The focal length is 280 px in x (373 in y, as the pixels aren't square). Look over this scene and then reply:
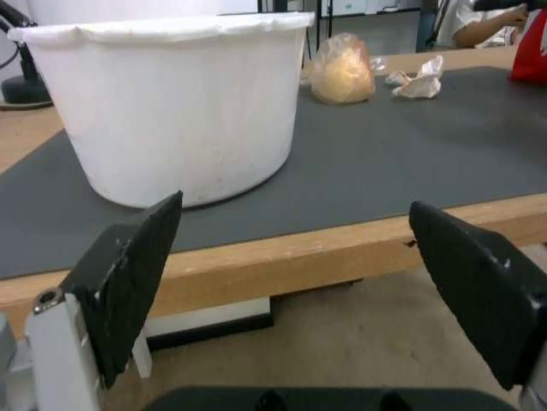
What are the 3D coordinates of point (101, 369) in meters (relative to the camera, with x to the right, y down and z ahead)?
(-0.044, 0.032, 0.071)

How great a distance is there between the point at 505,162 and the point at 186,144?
0.274m

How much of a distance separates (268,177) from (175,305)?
0.361ft

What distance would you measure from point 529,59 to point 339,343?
0.853m

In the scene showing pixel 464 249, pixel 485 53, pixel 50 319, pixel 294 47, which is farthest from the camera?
pixel 485 53

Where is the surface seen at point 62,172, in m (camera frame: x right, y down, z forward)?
(-0.199, -0.023, 0.260)

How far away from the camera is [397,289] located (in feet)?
4.095

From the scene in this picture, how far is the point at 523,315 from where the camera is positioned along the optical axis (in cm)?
7.1

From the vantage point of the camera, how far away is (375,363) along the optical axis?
99.3 cm

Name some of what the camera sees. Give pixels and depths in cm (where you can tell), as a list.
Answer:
- crumpled tissue [418, 83]: 40.1 cm
- white bowl [171, 103]: 15.8 cm
- knotted clear bag [341, 68]

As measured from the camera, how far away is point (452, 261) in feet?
0.317

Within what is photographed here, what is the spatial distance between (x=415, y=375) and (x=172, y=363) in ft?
2.853

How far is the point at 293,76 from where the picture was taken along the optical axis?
0.691 feet

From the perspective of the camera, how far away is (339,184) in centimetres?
22.8

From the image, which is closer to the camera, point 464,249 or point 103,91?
point 464,249

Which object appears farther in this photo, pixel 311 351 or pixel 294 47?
pixel 311 351

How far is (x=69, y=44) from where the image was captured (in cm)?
14.7

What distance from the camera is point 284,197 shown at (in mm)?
214
